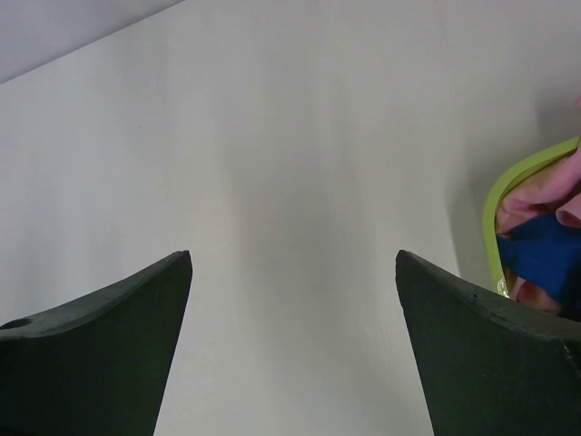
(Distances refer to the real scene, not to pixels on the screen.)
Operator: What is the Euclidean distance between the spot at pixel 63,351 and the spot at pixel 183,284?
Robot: Roughly 7.3 cm
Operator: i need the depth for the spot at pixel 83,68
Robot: Roughly 60.0 cm
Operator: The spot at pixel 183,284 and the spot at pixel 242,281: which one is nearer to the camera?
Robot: The spot at pixel 183,284
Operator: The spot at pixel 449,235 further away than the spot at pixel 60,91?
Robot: No
